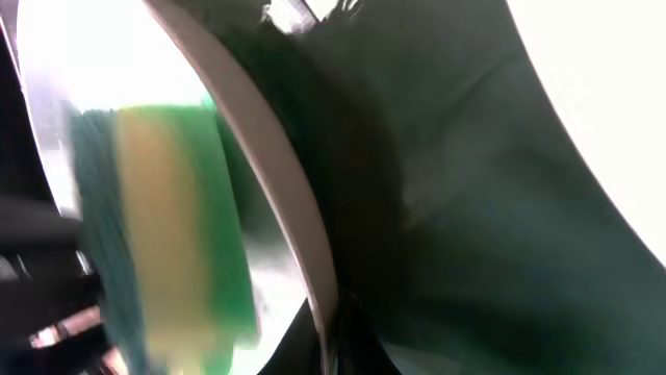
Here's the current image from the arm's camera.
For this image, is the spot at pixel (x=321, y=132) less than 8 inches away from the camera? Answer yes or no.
yes
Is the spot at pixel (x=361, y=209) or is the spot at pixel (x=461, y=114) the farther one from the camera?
the spot at pixel (x=361, y=209)
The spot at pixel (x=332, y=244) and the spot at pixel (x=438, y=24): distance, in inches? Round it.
2 inches
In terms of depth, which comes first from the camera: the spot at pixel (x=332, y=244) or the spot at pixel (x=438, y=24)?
the spot at pixel (x=438, y=24)
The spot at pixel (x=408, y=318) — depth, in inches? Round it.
3 inches
